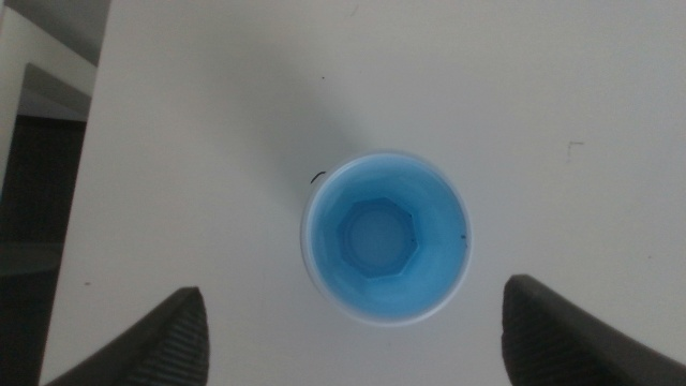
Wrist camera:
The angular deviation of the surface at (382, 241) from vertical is 89°.
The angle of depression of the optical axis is 80°.
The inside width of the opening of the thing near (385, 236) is 65 mm.
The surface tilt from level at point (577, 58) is 0°.
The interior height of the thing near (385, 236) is 80 mm.
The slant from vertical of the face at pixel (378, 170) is 4°.
